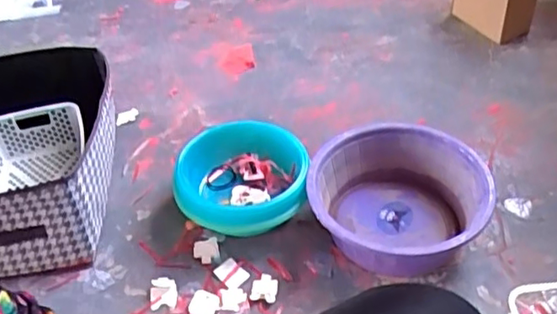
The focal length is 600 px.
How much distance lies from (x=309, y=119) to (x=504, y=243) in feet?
1.667

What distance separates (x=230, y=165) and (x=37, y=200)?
34.1 centimetres

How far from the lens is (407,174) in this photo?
1.077 m

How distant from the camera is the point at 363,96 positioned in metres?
1.324

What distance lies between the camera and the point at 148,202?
3.716 feet

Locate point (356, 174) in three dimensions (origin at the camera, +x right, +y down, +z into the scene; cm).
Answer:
(14.1, 3.2, 108.1)

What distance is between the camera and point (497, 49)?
1395 millimetres

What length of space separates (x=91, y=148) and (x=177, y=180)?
0.505 ft

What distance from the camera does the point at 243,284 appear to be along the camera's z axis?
97.2 cm

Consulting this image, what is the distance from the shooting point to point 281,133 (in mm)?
1072

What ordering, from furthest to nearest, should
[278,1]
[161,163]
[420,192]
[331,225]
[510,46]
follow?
[278,1] → [510,46] → [161,163] → [420,192] → [331,225]

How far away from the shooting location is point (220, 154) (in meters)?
1.085

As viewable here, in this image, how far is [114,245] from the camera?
1069 mm

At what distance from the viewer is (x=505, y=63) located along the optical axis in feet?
4.503

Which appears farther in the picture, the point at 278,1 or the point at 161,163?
the point at 278,1

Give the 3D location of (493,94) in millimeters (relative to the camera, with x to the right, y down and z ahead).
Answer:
(464, -134, 1291)

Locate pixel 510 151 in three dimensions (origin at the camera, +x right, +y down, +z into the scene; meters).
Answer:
(0.450, -0.010, 1.163)

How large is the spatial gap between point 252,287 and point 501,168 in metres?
0.528

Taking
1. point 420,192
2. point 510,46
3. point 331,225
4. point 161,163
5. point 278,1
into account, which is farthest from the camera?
point 278,1

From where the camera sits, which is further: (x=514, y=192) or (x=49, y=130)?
(x=49, y=130)

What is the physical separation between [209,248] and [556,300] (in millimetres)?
535

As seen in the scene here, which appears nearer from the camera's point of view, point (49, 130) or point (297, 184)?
point (297, 184)

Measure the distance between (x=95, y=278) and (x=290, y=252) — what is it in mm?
332
